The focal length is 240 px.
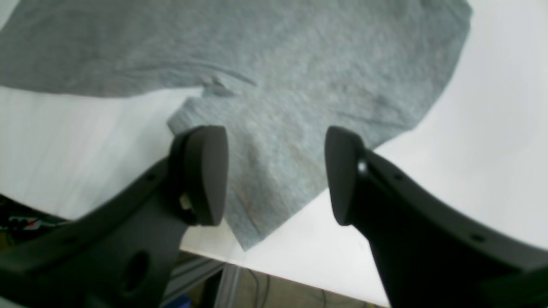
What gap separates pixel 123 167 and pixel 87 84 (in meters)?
0.124

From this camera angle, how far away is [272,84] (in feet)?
0.867

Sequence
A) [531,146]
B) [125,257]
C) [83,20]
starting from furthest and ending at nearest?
[83,20] → [531,146] → [125,257]

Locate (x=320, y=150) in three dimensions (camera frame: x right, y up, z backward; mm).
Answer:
(47, 4, -241)

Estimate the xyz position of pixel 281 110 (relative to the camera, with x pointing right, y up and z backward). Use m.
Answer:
(0.007, 0.048, -0.256)

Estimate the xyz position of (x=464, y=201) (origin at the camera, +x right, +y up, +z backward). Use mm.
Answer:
(178, -45, -219)

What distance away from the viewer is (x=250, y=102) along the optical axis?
0.260 m

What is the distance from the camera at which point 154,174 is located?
0.081m

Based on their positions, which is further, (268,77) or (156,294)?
(268,77)

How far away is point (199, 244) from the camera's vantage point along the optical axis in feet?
0.749

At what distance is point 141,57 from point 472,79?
14.94 inches

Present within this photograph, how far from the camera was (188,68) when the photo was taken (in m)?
0.278

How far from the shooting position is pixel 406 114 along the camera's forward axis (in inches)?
9.55

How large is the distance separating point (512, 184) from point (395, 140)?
0.112m

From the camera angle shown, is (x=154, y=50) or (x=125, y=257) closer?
(x=125, y=257)

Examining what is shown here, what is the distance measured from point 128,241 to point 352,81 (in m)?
0.253

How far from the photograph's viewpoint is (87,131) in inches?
10.69

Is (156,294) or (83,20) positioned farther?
(83,20)

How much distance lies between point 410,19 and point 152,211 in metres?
0.326

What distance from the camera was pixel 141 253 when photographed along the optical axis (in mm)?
68

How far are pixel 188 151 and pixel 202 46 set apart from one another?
24.7cm

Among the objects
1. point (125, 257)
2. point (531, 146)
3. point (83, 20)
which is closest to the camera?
point (125, 257)

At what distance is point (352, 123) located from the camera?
246 mm
